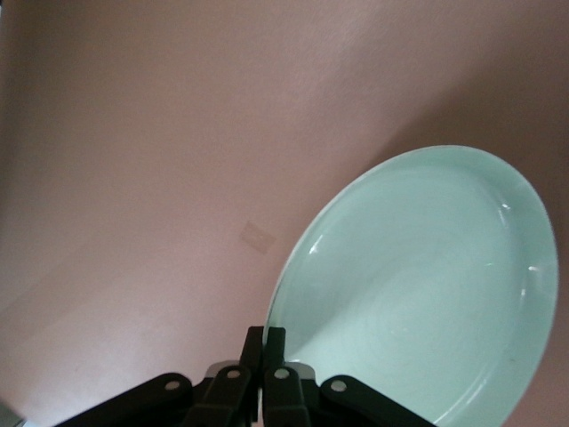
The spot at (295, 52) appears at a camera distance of 23.0 centimeters.
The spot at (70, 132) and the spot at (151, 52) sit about 12.5 centimeters from each other.
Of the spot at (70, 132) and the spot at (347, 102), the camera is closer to the spot at (347, 102).
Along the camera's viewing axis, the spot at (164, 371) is 45.9 centimeters out.
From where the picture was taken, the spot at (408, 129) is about 23.1 centimeters away.
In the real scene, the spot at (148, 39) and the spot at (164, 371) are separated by 40.1 centimeters, point to point.
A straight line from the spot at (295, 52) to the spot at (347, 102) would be 4.8 centimeters long.
